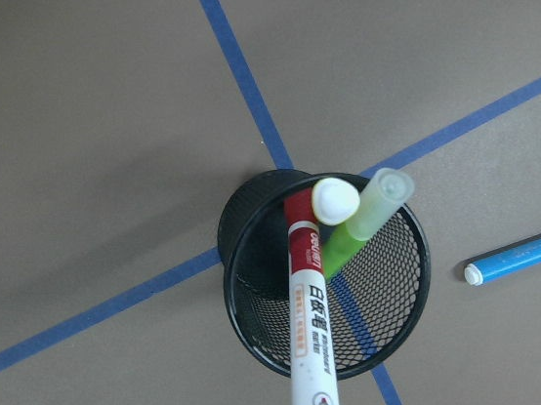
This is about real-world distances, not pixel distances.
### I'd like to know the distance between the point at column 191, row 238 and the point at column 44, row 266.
8.3 cm

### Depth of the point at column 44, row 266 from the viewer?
26.0 cm

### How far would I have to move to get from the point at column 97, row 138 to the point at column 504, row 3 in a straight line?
26.7 cm

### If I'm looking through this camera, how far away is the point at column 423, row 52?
28.4 cm

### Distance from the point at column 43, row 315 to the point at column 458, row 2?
31.5 cm

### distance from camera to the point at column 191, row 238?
27.3 cm

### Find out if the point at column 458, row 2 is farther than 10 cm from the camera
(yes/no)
yes

